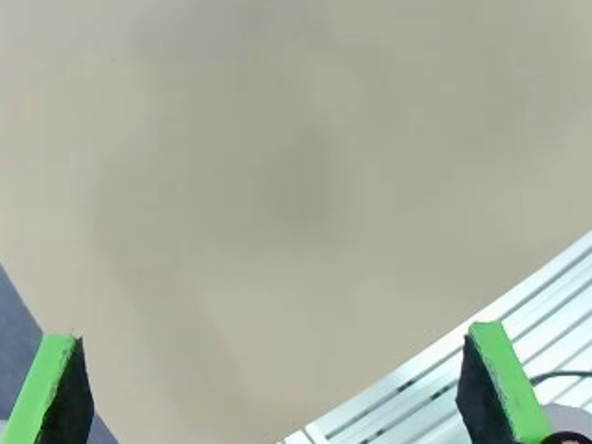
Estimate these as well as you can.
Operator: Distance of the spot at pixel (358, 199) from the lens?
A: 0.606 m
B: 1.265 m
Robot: A
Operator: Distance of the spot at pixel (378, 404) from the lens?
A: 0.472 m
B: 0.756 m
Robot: B
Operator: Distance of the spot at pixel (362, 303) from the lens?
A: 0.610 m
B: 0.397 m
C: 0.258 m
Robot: A
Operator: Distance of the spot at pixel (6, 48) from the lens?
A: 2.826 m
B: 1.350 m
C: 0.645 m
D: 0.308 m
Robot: C
